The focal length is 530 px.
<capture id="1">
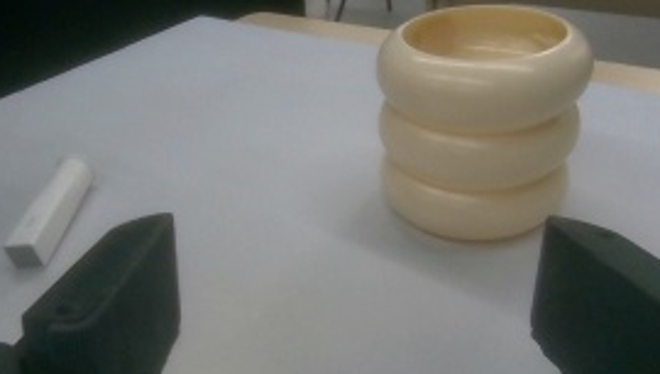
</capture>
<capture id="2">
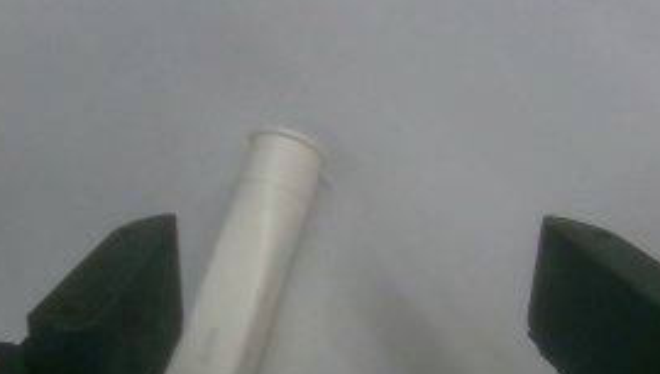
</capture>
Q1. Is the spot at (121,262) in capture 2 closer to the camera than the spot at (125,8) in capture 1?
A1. Yes.

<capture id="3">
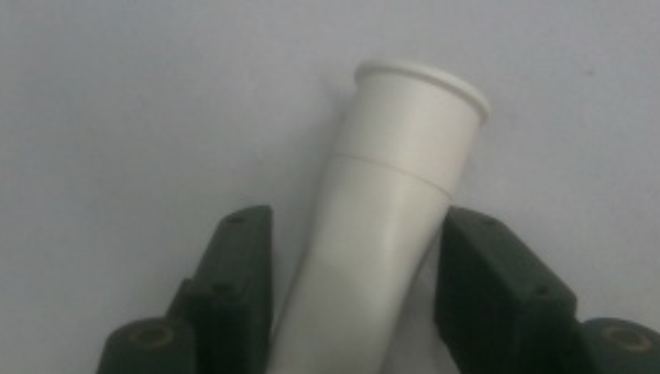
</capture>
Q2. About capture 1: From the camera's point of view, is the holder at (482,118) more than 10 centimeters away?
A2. Yes.

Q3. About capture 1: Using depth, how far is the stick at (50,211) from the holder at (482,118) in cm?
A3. About 25.1 centimeters.

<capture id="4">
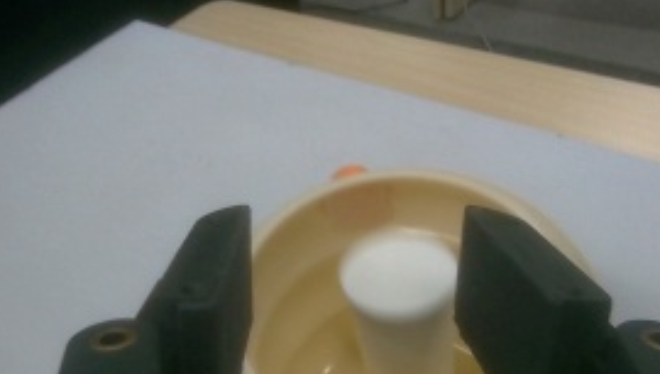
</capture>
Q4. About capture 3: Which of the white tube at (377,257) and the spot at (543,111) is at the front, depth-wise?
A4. The white tube at (377,257).

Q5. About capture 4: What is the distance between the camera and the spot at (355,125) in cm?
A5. About 34.6 centimeters.

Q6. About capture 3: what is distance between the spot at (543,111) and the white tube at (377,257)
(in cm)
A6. About 5.4 centimeters.

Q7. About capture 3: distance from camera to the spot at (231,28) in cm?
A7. About 12.5 centimeters.

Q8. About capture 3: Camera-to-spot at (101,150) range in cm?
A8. About 12.2 centimeters.

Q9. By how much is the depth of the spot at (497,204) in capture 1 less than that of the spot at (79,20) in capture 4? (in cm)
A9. 57.1 centimeters.

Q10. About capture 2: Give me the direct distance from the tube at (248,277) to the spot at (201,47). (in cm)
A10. About 11.2 centimeters.

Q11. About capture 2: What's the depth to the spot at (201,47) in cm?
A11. About 21.9 centimeters.

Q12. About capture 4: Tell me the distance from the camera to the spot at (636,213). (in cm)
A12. About 26.5 centimeters.

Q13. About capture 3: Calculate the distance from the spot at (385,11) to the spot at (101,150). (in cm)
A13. About 7.3 centimeters.

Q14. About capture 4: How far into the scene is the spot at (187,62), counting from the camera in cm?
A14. About 43.6 centimeters.

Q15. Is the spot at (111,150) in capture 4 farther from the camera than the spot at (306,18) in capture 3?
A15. Yes.

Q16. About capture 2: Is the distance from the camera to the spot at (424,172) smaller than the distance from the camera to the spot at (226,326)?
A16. No.

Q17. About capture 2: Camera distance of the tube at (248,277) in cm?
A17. About 15.0 centimeters.

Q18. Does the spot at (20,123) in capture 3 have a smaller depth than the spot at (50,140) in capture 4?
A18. Yes.

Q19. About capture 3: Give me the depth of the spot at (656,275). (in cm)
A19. About 11.2 centimeters.

